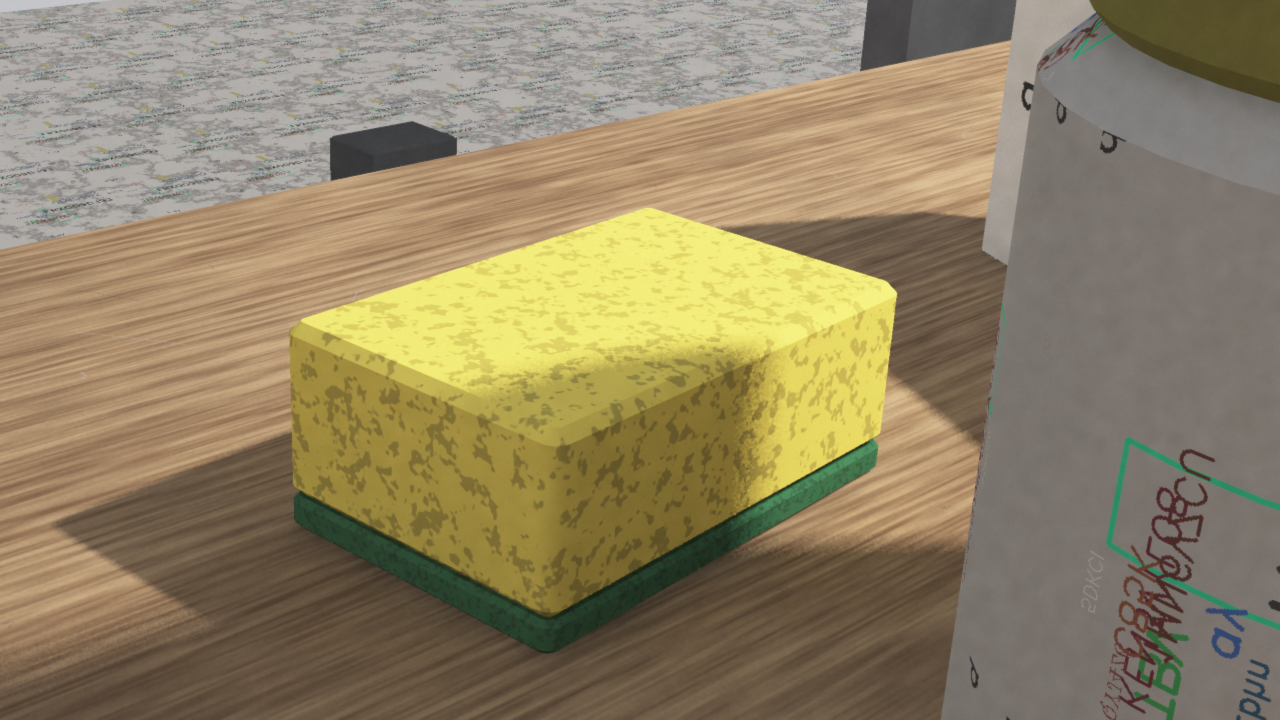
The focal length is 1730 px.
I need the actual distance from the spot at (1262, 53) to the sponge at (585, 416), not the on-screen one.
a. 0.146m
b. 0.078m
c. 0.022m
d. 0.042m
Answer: a
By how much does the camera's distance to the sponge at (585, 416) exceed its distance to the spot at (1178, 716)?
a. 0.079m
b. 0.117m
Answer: b
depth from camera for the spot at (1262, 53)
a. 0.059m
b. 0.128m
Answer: b
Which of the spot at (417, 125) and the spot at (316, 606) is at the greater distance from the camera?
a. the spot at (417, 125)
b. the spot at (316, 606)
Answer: a
